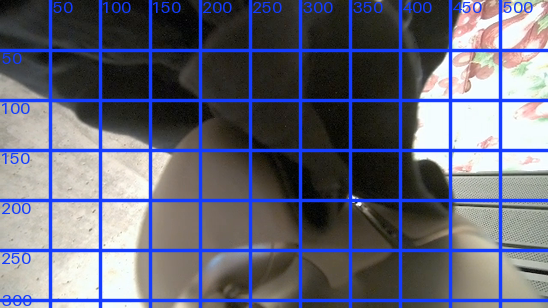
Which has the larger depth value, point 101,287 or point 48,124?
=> point 101,287
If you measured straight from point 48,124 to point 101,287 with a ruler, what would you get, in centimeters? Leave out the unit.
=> 51.5
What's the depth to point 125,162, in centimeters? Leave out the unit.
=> 73.1
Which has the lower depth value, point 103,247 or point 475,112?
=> point 475,112
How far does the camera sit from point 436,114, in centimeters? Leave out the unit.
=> 45.4
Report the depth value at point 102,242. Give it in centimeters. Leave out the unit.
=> 66.4
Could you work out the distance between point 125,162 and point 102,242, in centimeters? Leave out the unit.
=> 26.5
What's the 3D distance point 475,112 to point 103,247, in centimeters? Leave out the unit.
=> 113.3
